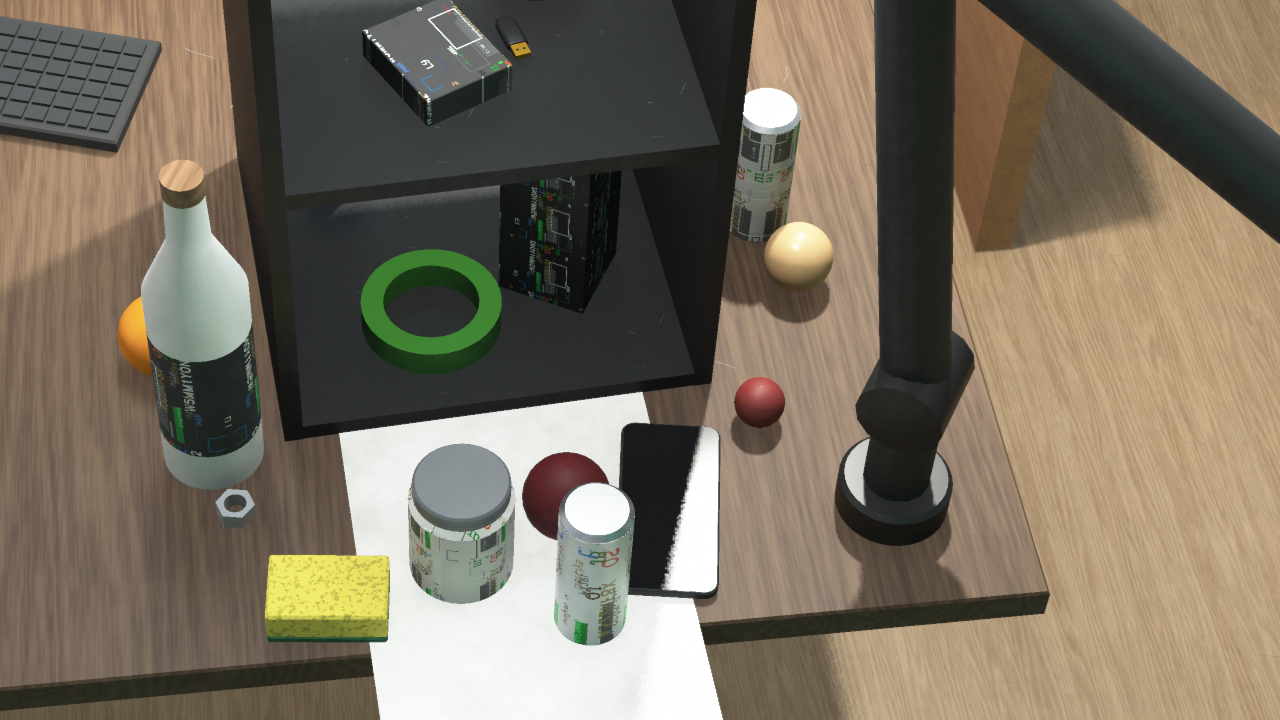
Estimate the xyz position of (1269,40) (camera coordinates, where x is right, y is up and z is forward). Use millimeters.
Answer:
(838, 425, 3370)

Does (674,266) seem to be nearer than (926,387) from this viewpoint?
No

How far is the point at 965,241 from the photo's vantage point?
3.10 m

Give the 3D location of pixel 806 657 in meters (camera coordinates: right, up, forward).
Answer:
(0.177, -0.317, 2.693)

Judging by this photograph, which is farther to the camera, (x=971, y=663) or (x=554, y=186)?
(x=971, y=663)

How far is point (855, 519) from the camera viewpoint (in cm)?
191.1

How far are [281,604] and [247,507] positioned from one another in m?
0.11

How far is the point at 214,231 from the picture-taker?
6.859ft

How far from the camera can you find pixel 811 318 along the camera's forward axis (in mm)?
2064

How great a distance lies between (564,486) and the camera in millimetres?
1858

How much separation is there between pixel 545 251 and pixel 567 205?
6.2 centimetres

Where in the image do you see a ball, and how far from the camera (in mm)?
[759,402], 1958 mm

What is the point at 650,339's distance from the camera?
2021 millimetres

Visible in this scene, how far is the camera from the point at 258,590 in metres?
1.86

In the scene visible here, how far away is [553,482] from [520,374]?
0.15m

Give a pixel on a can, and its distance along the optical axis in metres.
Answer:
[593,563], 1.763 metres

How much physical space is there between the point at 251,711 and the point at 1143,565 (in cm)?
98.4

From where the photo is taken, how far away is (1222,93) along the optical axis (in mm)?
1540

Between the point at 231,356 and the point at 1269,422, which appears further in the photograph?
the point at 1269,422
